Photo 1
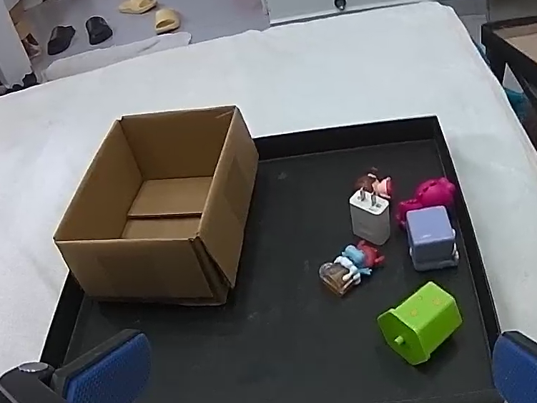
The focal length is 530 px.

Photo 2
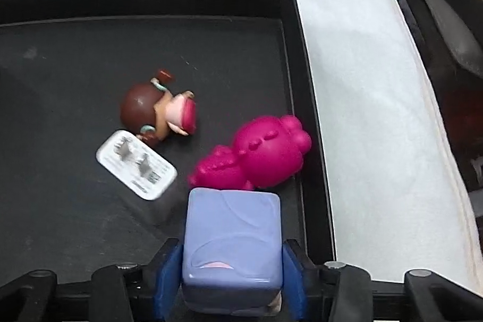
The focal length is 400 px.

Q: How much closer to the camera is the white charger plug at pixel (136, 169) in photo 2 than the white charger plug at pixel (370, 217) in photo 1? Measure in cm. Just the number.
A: 32.5
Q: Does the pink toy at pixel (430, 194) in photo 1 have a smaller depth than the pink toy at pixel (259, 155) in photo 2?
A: no
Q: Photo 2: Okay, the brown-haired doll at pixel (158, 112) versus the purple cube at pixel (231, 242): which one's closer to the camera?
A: purple cube
